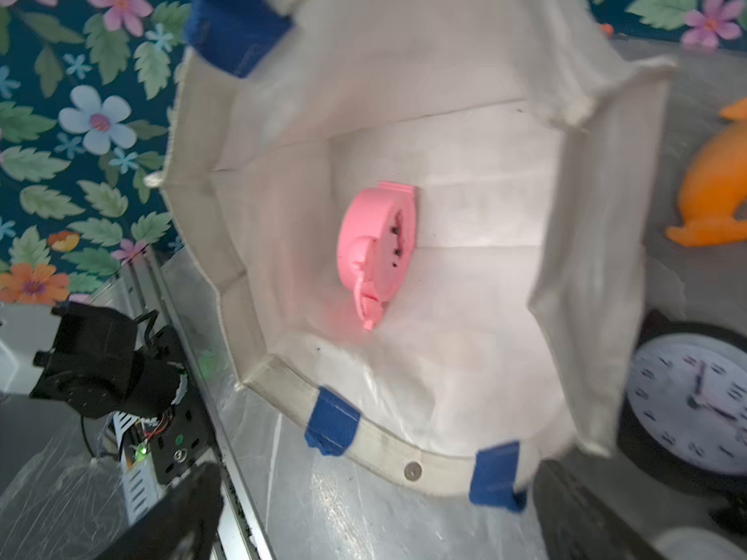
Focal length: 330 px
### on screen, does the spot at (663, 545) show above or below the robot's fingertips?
below

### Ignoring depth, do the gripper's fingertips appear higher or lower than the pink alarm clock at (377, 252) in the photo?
lower

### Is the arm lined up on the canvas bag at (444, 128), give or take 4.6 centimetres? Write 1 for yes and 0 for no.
0

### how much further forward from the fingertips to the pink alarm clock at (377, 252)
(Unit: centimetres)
20.4

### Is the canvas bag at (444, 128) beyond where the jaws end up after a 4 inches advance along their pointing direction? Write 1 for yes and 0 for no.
1

